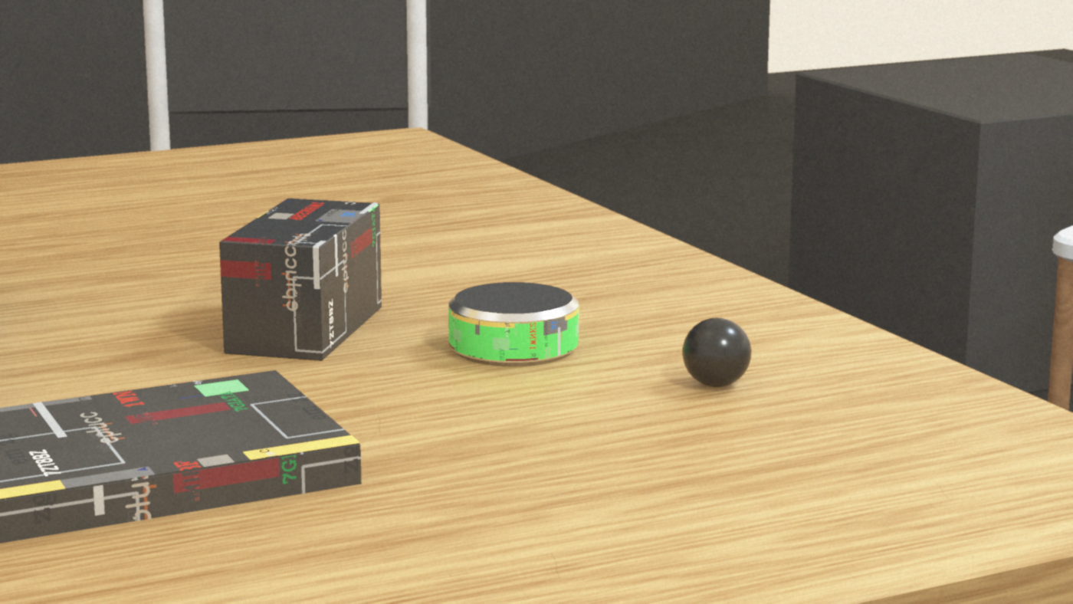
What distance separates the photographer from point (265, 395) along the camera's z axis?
45.50 inches

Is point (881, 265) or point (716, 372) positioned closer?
point (716, 372)

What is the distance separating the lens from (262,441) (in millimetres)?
1081

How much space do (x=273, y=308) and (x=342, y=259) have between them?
59 mm

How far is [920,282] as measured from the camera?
3.449m

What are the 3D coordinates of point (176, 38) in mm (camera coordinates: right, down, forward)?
(-523, -383, 2927)

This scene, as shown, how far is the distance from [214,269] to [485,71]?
12.233 ft

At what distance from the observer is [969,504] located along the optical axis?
3.468 ft

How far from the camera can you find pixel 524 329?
127.4cm

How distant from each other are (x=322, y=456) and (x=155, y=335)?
32.0 cm

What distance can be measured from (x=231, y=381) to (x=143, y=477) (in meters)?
0.158

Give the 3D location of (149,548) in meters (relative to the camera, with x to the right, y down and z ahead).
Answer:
(-0.192, 0.122, 0.999)

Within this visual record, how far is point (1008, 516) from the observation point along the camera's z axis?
1042 millimetres

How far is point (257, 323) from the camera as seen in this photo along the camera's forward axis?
4.259 feet

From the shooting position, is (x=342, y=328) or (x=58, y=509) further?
(x=342, y=328)

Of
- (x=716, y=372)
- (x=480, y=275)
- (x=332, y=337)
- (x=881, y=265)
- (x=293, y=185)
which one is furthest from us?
(x=881, y=265)

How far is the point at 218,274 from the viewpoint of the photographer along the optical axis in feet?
4.924
